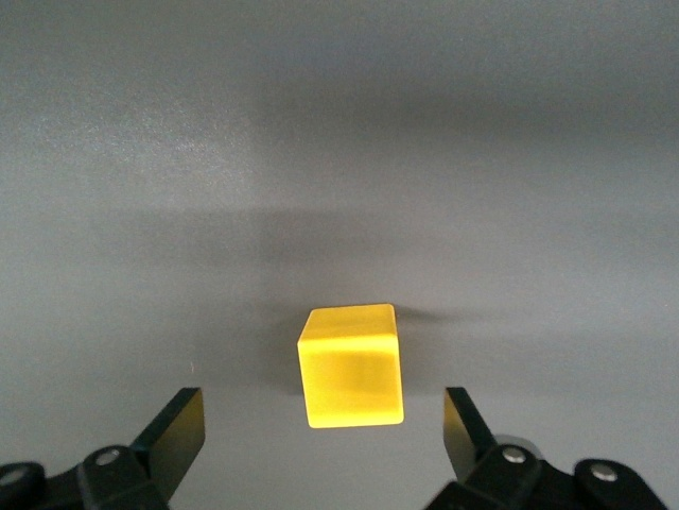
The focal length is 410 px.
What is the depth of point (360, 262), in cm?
24.3
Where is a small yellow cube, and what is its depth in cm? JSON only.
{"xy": [347, 345], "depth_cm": 20.2}
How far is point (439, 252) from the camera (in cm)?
23.9
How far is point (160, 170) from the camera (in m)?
0.238
